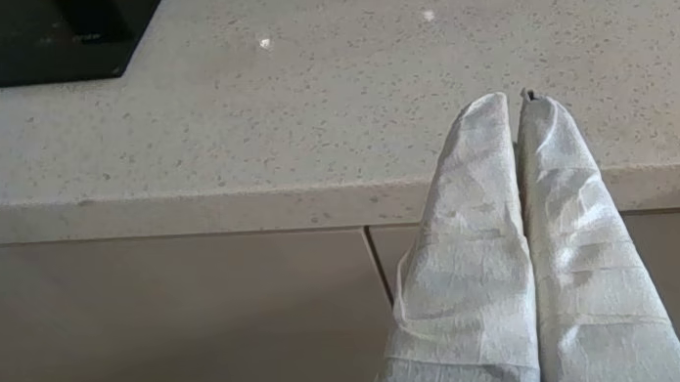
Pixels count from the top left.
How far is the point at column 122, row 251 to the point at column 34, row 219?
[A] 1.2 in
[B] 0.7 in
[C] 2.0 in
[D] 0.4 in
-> [C] 2.0 in
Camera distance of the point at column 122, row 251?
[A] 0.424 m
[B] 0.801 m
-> [A] 0.424 m
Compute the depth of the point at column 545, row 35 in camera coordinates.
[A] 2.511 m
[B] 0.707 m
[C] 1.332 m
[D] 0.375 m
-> [D] 0.375 m
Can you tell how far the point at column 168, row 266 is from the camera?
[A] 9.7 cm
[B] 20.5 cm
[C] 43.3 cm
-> [C] 43.3 cm
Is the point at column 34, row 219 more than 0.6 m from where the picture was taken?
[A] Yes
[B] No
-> [B] No
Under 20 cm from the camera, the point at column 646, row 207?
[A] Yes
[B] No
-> [B] No
